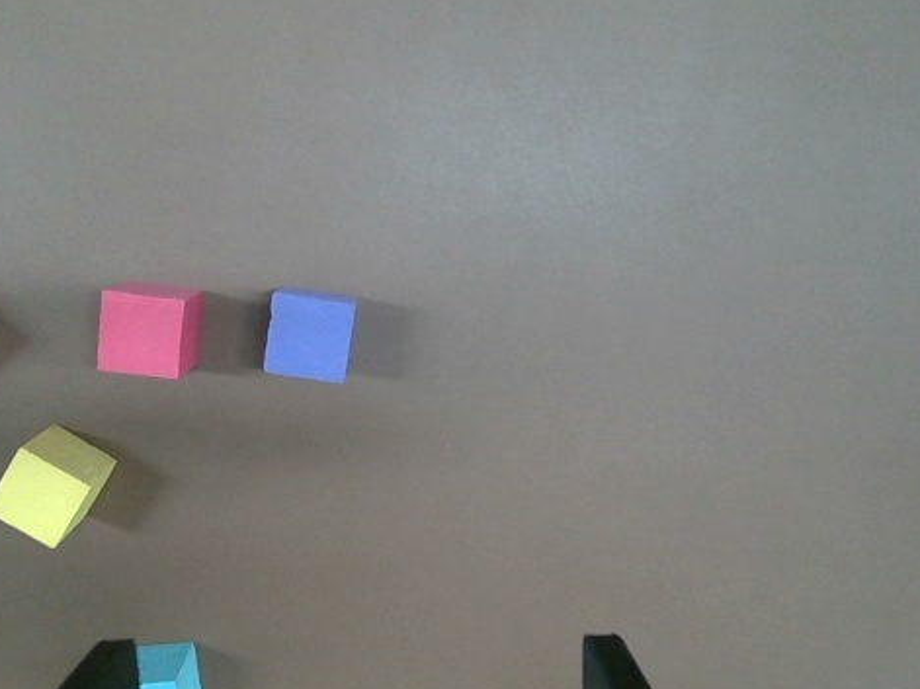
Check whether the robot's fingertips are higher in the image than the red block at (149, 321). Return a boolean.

False

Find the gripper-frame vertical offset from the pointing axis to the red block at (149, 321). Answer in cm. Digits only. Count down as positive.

-5.2

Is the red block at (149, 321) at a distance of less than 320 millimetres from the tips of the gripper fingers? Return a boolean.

False

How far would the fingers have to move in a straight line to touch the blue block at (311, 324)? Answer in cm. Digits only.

39.5

